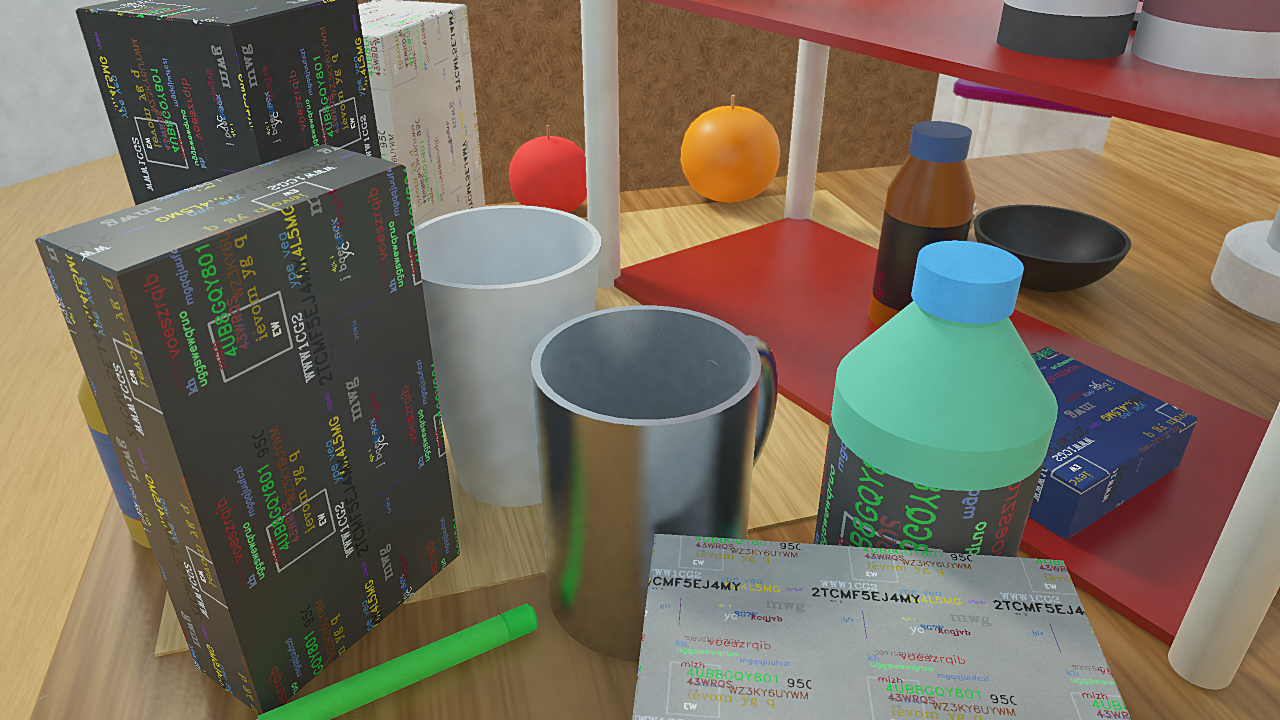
Estimate depth: the bowl at (1054, 242). (Unit: centimetres) -> I'd estimate 61.0 centimetres.
Need to know how much deeper pixel (836, 188) is than the mug at (641, 462). (Unit: centimetres) -> It's 45.6 centimetres deeper.
Is the cup at (500, 331) more remote from the camera than the box at (269, 405)? (yes/no) -> Yes
Checking: how far is the mug at (641, 462) from pixel (1222, 260)? (Unit: centimetres) -> Approximately 47.3 centimetres.
Straight-line distance, the box at (269, 405) to pixel (727, 353)? (Unit: centimetres) -> Close to 15.3 centimetres.
Tell me how far it is between the cup at (500, 331) and the bowl at (1054, 242). (Unit: centimetres) -> About 43.5 centimetres, straight-line.
Measure the straight-line distance from pixel (1212, 389) to pixel (836, 188). (Unit: centimetres) -> Approximately 33.1 centimetres.
If I'm looking through this camera, how far away is pixel (257, 274)? (Unit: centimetres) -> I'd say 24.9 centimetres.
